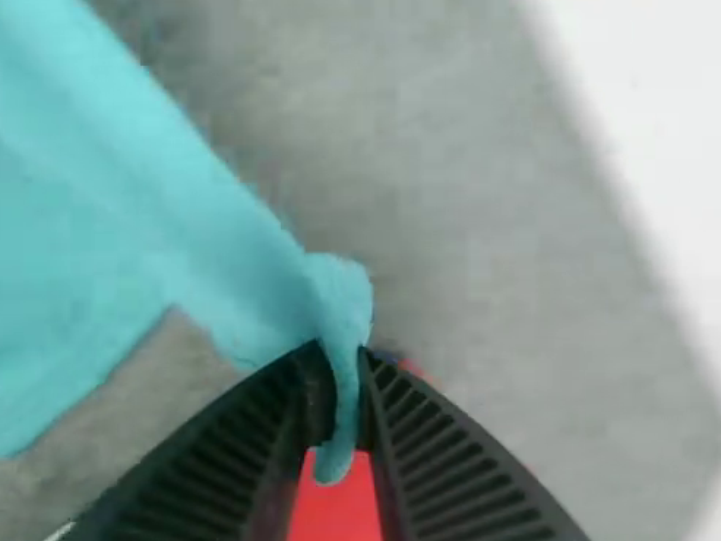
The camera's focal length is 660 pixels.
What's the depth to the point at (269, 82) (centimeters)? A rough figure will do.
30 centimeters.
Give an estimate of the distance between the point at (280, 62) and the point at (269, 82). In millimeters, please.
11 millimeters.
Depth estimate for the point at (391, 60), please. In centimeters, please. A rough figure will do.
34 centimeters.
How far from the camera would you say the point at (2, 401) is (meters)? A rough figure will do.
0.24 meters.
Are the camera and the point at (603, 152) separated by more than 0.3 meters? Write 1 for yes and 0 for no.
1
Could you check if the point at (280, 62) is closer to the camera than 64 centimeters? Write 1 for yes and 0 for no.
1
